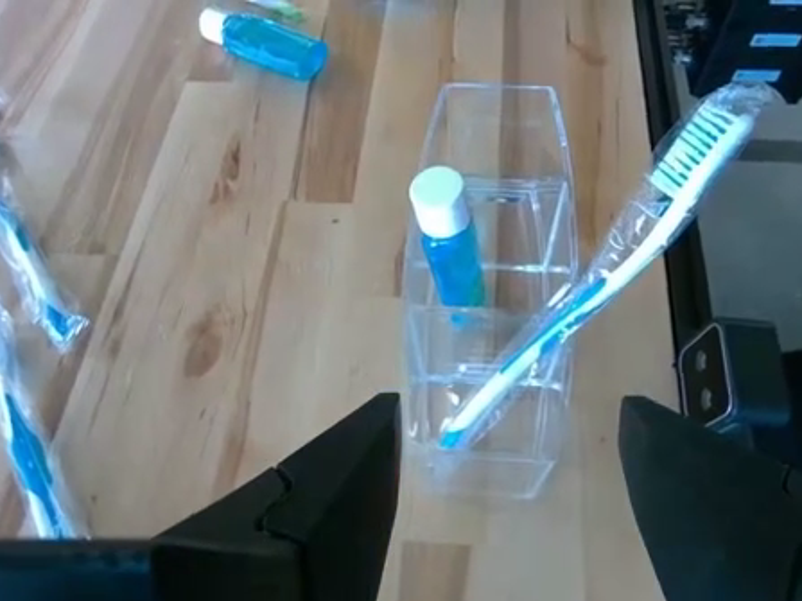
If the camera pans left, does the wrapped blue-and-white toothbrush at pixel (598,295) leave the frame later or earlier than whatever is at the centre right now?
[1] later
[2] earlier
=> [2] earlier
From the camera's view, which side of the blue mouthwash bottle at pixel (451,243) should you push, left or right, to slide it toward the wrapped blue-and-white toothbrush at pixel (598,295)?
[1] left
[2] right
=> [1] left
